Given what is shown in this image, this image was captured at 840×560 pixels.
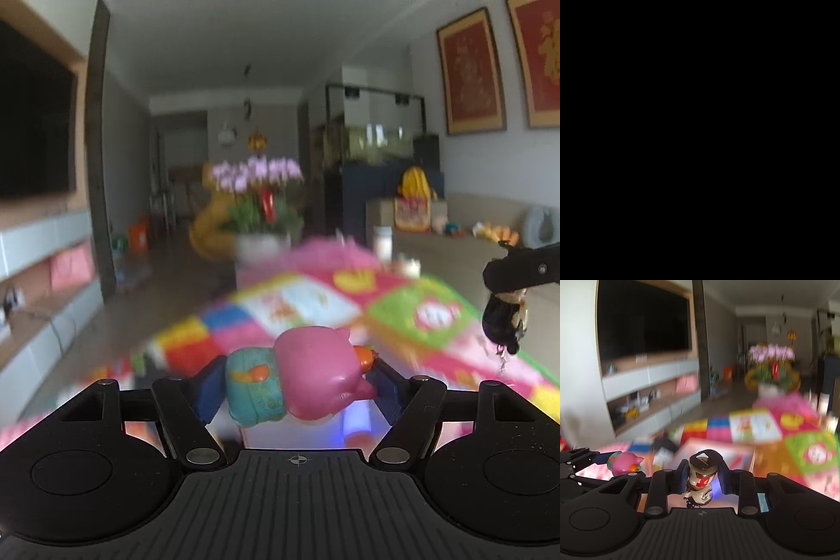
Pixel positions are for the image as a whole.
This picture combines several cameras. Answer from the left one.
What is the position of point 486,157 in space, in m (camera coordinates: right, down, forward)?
(1.502, -0.918, 1.890)

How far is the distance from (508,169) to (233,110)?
4.636m

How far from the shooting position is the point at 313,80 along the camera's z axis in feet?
14.069

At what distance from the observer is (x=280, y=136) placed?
519.9 cm

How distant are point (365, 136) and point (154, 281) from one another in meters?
2.241

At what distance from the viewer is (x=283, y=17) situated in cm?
243.2

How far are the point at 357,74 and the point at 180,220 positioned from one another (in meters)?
3.733

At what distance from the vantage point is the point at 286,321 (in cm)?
61.7

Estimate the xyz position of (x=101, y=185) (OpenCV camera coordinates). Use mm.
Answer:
(-1496, -790, 2309)

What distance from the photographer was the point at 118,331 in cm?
177.3

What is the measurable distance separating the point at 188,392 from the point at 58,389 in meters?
1.529

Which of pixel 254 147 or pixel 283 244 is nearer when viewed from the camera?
pixel 283 244

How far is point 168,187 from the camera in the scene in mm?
5564

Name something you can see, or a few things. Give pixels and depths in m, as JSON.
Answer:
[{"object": "bench", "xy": [425, 310], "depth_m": 0.615}]

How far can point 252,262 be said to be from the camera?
134.8cm

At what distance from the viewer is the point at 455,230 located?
175.4cm

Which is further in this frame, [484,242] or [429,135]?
[429,135]

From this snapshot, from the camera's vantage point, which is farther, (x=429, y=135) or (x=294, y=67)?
(x=294, y=67)
